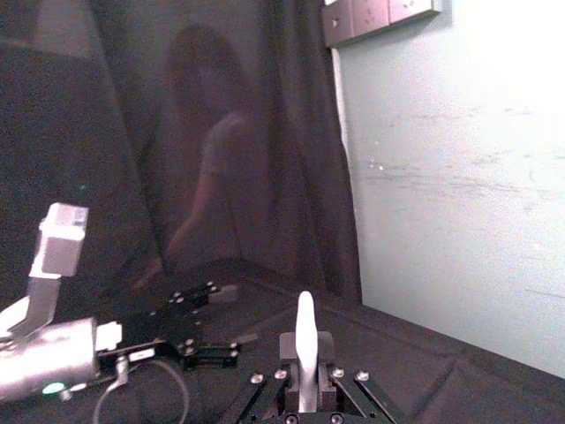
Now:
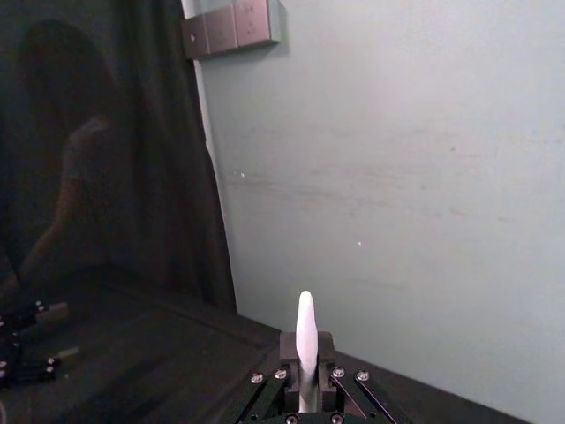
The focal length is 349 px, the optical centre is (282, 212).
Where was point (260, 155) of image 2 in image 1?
[405, 144]
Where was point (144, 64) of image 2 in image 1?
[284, 53]
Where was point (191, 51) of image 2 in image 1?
[331, 38]
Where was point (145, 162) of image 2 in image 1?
[279, 154]
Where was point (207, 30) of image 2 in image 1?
[352, 11]
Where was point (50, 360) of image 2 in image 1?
[233, 344]
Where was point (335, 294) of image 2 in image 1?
[496, 307]
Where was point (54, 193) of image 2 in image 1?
[197, 183]
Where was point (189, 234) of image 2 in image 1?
[318, 231]
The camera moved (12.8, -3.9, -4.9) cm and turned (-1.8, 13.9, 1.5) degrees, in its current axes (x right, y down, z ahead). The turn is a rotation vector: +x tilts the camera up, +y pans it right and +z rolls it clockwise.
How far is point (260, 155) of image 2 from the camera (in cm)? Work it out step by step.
In image 1: (405, 144)
Lens distortion: small
Without the rotation = (405, 144) rotated by (1.8, -13.9, -1.5) degrees = (314, 134)
Shift in x = 314 - 260 = 54 px
Pixels from centre = 314 - 282 = 32 px
Depth = (focal length * move right - pixels from centre * move ahead) / shift = (349 * 12.8 - 32 * (-4.9)) / 54 = (4467.2 - (-156.8)) / 54 = 4624 / 54 = 85.6 cm
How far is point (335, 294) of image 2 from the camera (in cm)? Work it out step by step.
In image 1: (496, 307)
Lens distortion: small
Without the rotation = (496, 307) rotated by (1.8, -13.9, -1.5) degrees = (394, 282)
Shift in x = 394 - 335 = 59 px
Pixels from centre = 394 - 282 = 112 px
Depth = (focal length * move right - pixels from centre * move ahead) / shift = (349 * 12.8 - 112 * (-4.9)) / 59 = (4467.2 - (-548.8)) / 59 = 5016 / 59 = 85.0 cm
